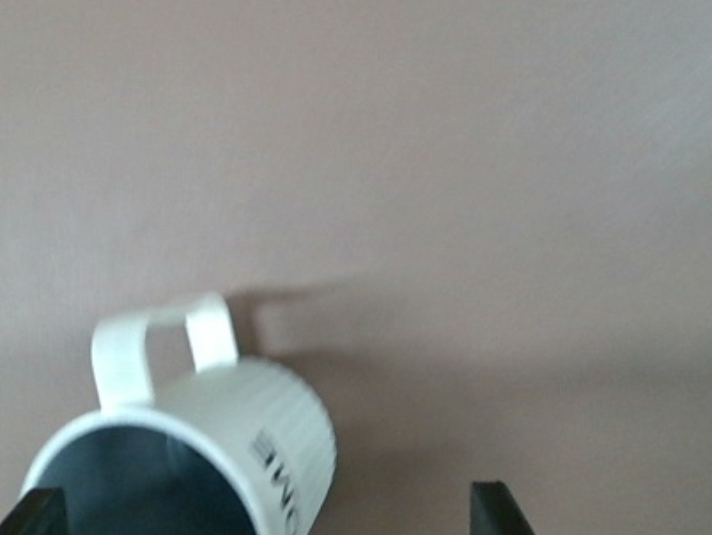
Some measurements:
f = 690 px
Input: Distance from the cup near 183,518 to the surface at 496,378 in centimeters? Answer in JSON.
Output: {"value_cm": 13.1}
Input: I'd like to know the distance between the surface at 167,341 and the surface at 431,387. (in centimeters) Answer in JSON.
Output: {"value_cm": 11.7}
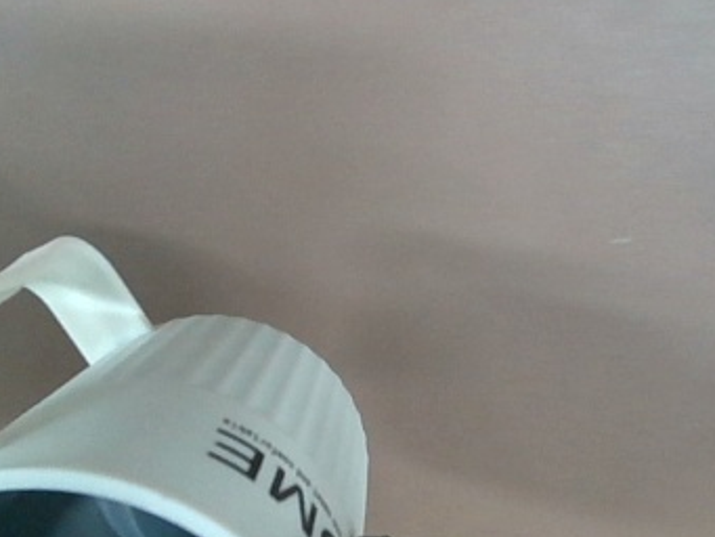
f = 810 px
Input: Distance from the surface at 424,91 to the cup near 145,447 in centimeters? Answer in JSON.
Output: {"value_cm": 19.9}
Input: I'd like to know the distance between the surface at 36,235 and the surface at 38,204. (in centimeters) Answer in JSON.
Output: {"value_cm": 1.3}
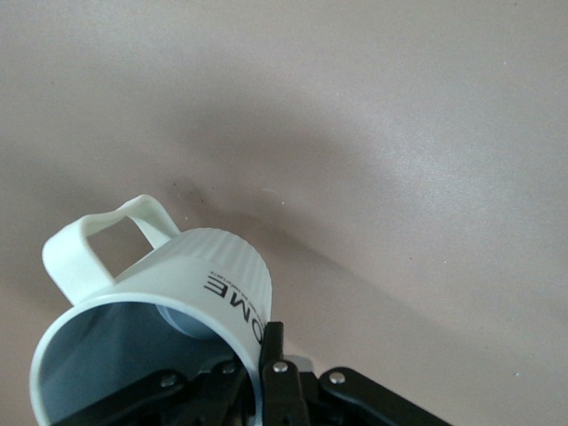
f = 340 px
Input: Distance from the surface at 427,290 to the cup near 178,294 in centimeters? Answer in JSON.
Output: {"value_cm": 20.9}
Input: I'd like to know the distance between the surface at 285,144 and the surface at 445,173. (in centimeters) Answer in JSON.
Output: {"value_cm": 11.7}
